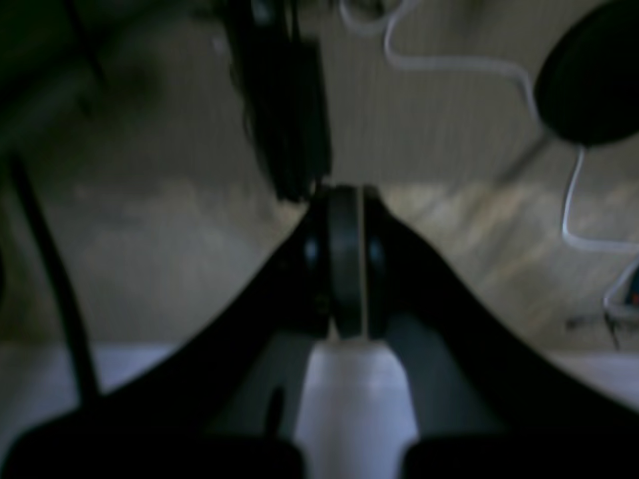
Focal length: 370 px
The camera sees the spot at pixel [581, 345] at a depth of 98.6 cm.
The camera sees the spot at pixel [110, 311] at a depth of 104.1 cm.
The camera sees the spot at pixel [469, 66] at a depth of 53.0 cm.
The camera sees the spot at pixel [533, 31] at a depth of 49.0 cm.
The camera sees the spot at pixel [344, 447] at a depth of 99.8 cm.
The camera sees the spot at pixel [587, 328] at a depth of 93.3 cm.
